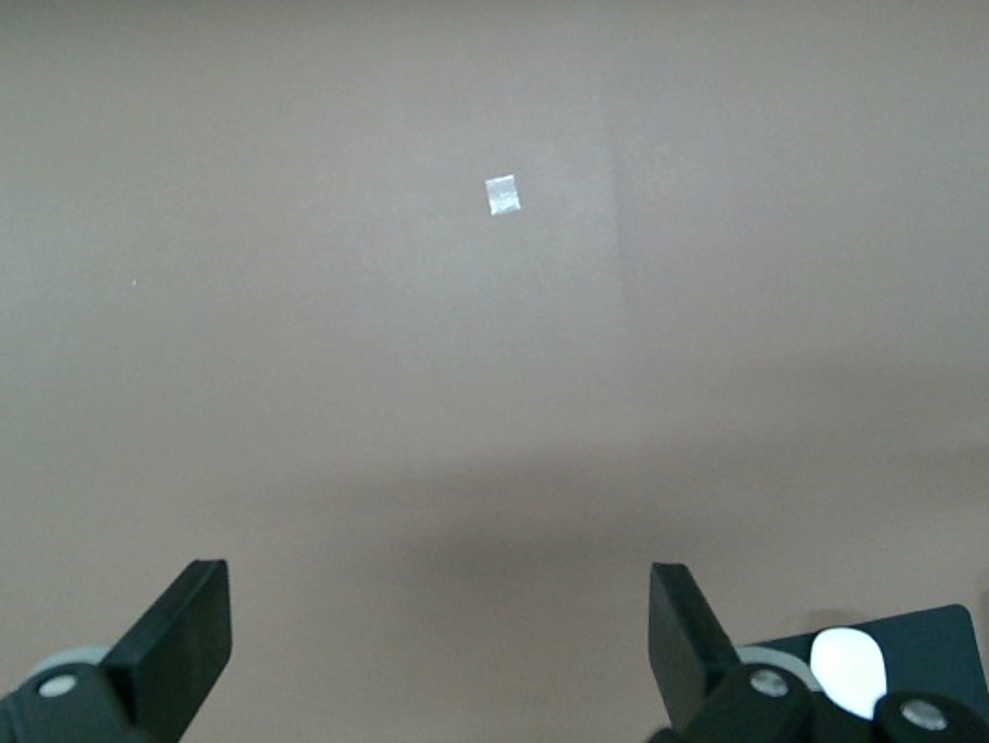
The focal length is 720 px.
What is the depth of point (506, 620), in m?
0.603
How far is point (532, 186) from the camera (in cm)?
58.7
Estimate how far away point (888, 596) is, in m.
0.585
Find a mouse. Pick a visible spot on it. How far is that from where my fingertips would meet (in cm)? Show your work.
Where the fingertips would meet: at (440, 579), depth: about 16.4 cm
Mouse: at (846, 664), depth: about 56.4 cm
Forward = object depth - fingertip depth = 56.4 - 16.4 = 40.0 cm
Right of the fingertips: about 29.8 cm
Down from the fingertips: about 22.1 cm
Distance = sqrt(forward^2 + right^2 + down^2) = sqrt(40.0^2 + 29.8^2 + 22.1^2) = 54.6 cm
